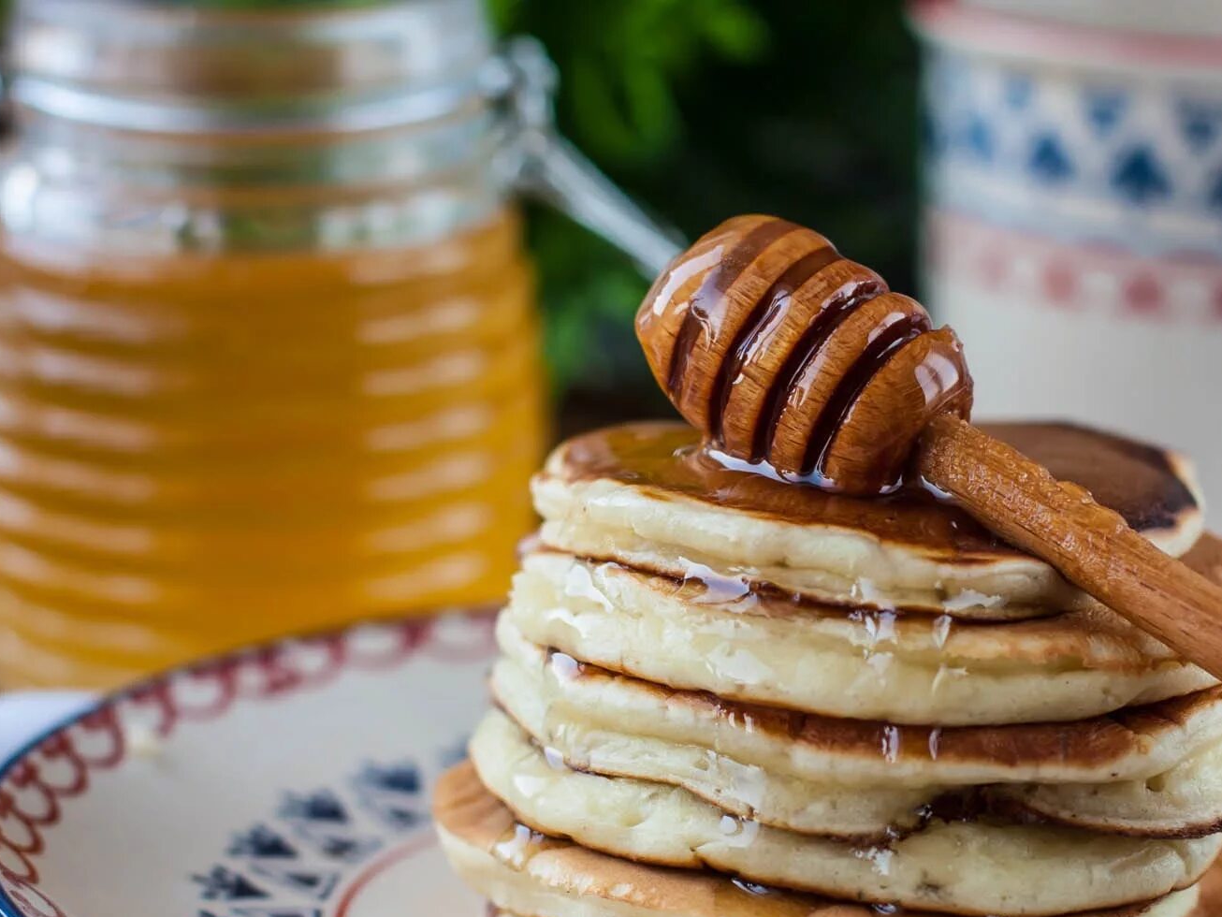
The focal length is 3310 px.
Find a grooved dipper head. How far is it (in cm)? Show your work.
Position in the image: (798, 355)
Opposite edges: (652, 283), (967, 418)
Size in the image = sqrt((967 - 652)**2 + (418 - 283)**2) = 343 px
Physical size ~ 3.9 cm
Depth = focal length * physical size / size in the image = 3310 * 3.9 / 343 = 37.6 cm
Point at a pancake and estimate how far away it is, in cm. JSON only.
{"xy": [867, 643], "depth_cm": 36.2}
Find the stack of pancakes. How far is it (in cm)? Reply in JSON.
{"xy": [856, 770], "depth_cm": 36.2}
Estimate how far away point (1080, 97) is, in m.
0.57
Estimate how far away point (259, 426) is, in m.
0.51
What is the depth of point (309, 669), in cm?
47.3
